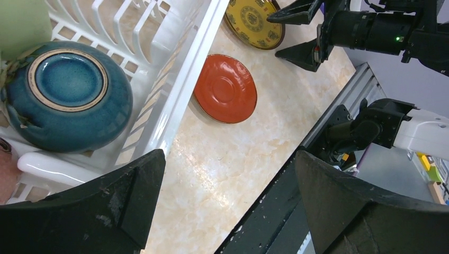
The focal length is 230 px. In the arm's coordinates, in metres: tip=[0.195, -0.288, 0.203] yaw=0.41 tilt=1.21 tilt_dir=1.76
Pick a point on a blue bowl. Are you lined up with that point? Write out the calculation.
Blue bowl: pixel (66, 93)
Where the gripper would land if it went straight down: (158, 175)
Error right in the image ≈ -0.107 m
Error up in the image ≈ 0.062 m
Image right, in the arm's axes = (cos(yaw), sin(yaw)) = (cos(0.41), sin(0.41)) = (0.917, 0.399)
Image up, in the arm's axes = (-sin(yaw), cos(yaw)) = (-0.399, 0.917)
Move = error right × image right + error up × image up = -0.107 × (0.917, 0.399) + 0.062 × (-0.399, 0.917) = (-0.123, 0.014) m
New position = tip + move = (0.195, -0.288) + (-0.123, 0.014) = (0.072, -0.274) m
Distance to move = √((-0.123)² + 0.014²) = 0.124 m
Lined up (within 0.02 m)? 0.124 ≥ 0.02, so no
